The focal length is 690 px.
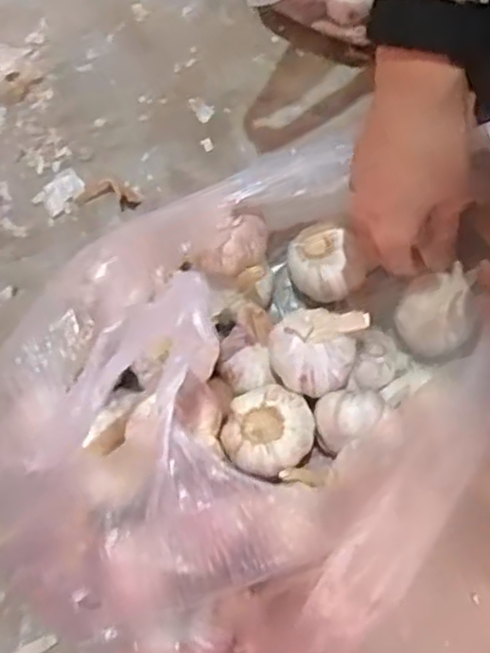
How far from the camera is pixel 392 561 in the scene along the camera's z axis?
0.375 metres

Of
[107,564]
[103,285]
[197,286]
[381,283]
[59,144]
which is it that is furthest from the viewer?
[59,144]

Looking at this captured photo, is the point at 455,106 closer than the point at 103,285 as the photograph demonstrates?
Yes

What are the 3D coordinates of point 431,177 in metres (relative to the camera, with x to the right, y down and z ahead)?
(0.103, -0.081, 0.367)

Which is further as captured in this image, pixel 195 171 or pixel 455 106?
pixel 195 171

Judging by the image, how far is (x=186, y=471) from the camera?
1.174 ft

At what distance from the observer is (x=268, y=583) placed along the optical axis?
1.241 feet

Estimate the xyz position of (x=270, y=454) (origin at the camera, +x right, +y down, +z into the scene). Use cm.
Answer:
(1.7, 7.9, 41.9)

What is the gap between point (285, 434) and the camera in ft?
1.383

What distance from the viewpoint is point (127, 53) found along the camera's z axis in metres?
0.600

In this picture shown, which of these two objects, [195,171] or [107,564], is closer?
[107,564]

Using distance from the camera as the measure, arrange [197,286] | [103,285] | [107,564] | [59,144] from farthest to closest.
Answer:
[59,144] > [103,285] > [107,564] > [197,286]

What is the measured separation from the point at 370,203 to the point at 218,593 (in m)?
0.232

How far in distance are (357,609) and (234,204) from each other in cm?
25.8

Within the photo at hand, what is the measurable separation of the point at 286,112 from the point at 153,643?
16.00 inches

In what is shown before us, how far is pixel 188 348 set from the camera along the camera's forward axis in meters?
0.356

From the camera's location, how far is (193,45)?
1.945 feet

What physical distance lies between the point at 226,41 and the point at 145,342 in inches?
13.73

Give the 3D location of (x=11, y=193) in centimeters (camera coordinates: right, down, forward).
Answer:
(-18.2, -10.5, 57.5)

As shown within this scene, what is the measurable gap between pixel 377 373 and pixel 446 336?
0.061 m

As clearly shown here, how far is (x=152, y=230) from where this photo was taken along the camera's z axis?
0.460 meters

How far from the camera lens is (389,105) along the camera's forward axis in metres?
0.354

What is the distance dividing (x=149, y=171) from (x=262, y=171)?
14.5 centimetres
